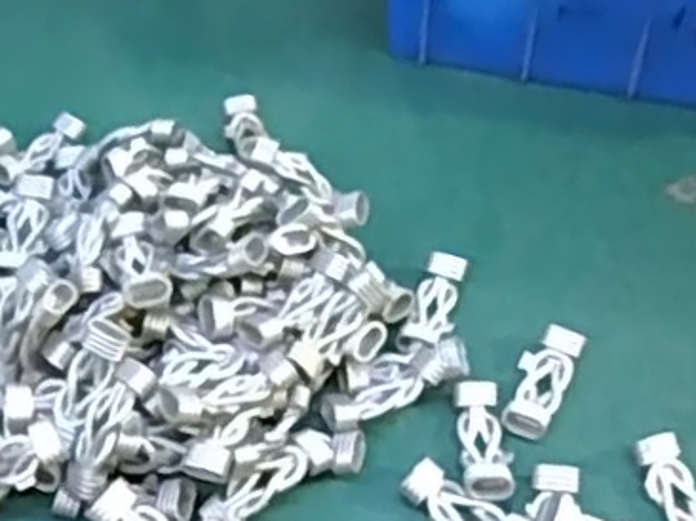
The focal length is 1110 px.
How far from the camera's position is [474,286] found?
42.3cm

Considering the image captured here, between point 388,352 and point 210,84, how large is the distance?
17.5 centimetres

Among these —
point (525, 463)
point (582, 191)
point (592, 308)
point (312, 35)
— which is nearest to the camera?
point (525, 463)

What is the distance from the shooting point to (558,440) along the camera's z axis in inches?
14.88

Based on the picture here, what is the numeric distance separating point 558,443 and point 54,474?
0.166m

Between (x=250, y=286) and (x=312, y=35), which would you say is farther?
(x=312, y=35)

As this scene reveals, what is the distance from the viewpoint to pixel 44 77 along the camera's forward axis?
50.5 centimetres

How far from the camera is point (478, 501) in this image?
360 millimetres

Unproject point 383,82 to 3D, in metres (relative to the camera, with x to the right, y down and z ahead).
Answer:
(0.016, -0.081, 0.506)

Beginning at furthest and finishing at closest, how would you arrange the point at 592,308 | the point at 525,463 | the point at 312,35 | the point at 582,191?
1. the point at 312,35
2. the point at 582,191
3. the point at 592,308
4. the point at 525,463

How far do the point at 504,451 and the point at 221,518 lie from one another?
9.7 centimetres

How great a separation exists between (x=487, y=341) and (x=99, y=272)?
0.140 m

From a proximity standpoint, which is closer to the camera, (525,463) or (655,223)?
(525,463)

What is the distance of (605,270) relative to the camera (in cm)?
43.1

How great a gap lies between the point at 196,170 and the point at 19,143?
93mm

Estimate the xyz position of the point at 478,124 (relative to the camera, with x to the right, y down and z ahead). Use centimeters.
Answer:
(5.7, -6.0, 48.9)

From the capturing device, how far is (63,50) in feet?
1.706

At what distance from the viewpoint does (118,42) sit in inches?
20.65

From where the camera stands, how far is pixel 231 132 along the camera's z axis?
475mm

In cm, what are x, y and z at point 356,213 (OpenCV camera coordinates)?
(0.3, -1.7, 40.2)

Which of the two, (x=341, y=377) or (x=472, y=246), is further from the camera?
(x=472, y=246)

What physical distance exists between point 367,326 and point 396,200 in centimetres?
8.1

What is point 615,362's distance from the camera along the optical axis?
40.3 centimetres
